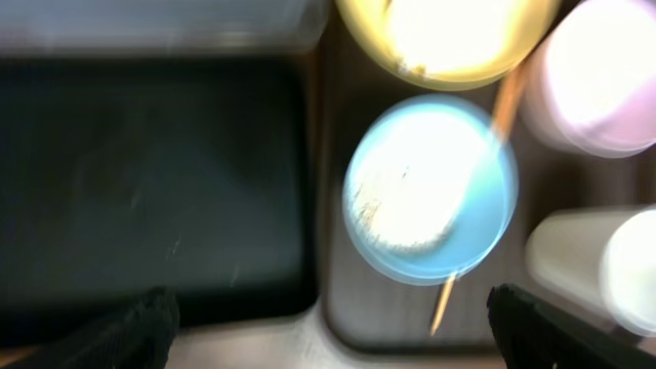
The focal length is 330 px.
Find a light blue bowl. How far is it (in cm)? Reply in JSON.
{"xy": [424, 270], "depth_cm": 24.9}
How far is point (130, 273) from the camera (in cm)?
24.7
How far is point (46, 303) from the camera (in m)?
0.240
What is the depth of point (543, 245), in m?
0.269
